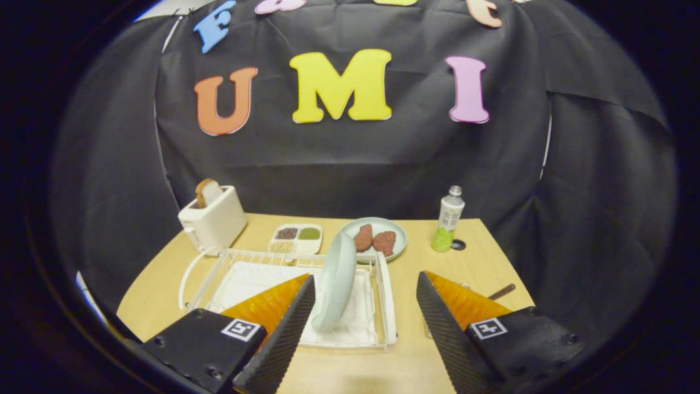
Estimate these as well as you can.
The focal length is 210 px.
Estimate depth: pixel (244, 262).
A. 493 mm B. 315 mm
A
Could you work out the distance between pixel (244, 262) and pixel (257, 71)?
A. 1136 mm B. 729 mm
B
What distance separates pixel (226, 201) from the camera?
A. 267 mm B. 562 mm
B
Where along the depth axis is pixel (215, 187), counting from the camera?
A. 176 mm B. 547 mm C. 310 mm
B
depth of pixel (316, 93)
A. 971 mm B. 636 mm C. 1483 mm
B
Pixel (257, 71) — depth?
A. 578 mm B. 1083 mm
A
